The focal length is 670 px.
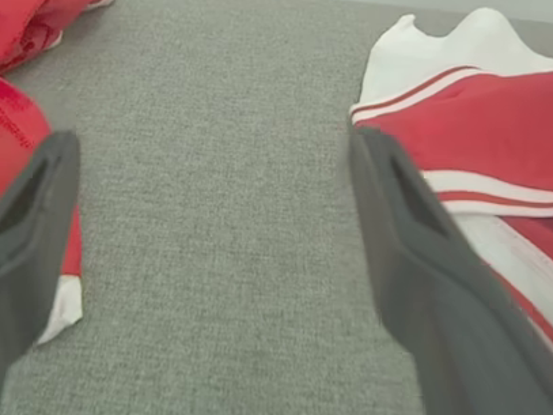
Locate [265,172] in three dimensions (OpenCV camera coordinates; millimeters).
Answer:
(-4, -15, 271)

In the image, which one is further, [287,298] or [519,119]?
[519,119]

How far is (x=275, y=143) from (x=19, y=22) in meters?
0.128

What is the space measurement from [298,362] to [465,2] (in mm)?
490

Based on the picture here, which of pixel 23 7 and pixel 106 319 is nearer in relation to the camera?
pixel 106 319

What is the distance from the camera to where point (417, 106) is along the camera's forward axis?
0.266 m

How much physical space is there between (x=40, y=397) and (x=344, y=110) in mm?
186

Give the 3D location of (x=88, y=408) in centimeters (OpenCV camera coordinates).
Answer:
(-5.4, 5.8, 19.3)

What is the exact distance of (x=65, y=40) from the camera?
0.343 metres

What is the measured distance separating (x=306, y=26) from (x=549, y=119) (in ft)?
0.541

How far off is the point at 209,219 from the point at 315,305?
52 millimetres

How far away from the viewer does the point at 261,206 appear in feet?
0.842

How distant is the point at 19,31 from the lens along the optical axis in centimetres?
28.4

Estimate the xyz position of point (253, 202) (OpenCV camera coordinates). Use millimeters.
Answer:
(-9, -2, 257)

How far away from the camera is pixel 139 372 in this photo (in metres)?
0.203

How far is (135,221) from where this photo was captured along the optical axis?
24.5 centimetres

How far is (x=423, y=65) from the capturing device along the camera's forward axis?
338 millimetres

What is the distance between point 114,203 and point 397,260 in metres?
0.178

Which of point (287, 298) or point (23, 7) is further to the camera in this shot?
point (23, 7)

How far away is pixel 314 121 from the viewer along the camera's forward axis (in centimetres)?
30.2

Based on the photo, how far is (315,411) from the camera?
20.2 cm
